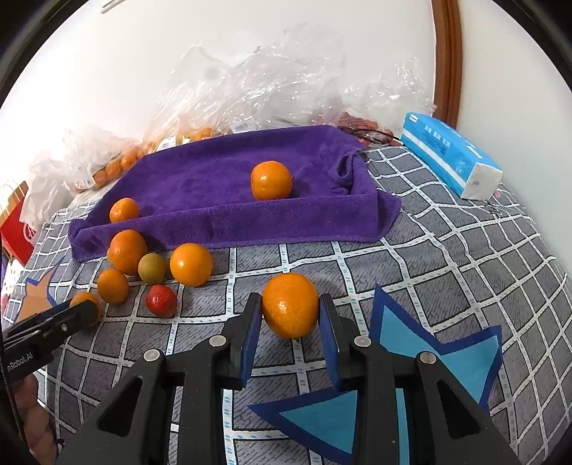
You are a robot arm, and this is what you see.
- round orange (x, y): (290, 305)
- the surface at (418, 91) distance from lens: 29.5 cm
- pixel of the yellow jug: Not in this picture
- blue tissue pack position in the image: (450, 154)
